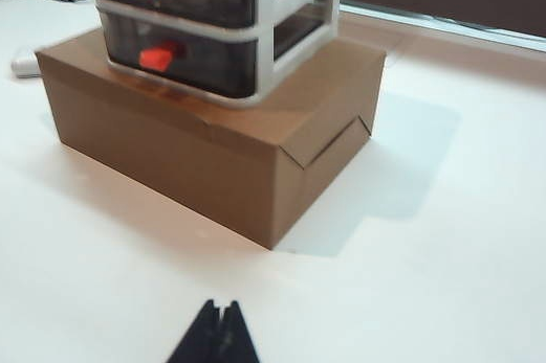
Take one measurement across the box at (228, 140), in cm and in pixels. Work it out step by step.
Actual span ≈ 27.1 cm
Edge pixels: (59, 134), (361, 146)
Apparent span = √((361 − 59)² + (146 − 134)²) = 302 px
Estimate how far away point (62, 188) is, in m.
0.387
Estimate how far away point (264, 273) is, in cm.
31.9
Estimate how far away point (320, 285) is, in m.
0.311
